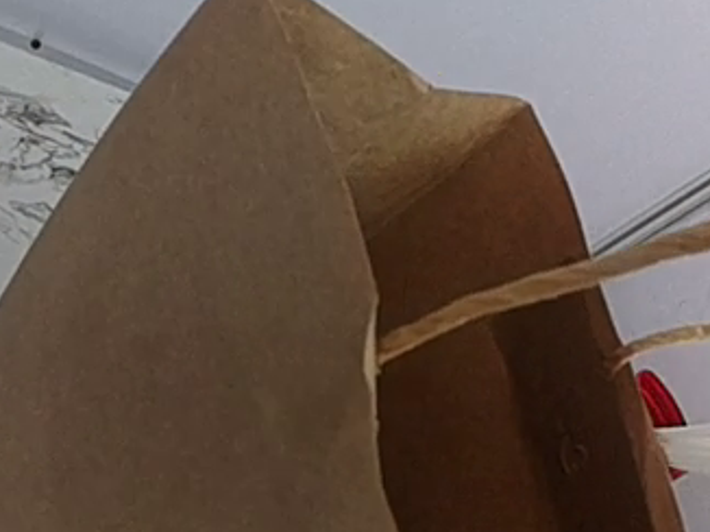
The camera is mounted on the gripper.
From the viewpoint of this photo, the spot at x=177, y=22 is 59.8 cm away.
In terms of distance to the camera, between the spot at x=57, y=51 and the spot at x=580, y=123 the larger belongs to the spot at x=580, y=123.
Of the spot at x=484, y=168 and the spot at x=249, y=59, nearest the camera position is the spot at x=249, y=59.
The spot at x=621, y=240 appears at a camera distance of 97.1 cm.
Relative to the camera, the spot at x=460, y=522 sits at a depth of 22.1 cm.
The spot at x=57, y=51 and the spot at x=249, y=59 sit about 50.7 cm from each other.
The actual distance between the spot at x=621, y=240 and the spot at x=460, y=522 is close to 83.0 cm.
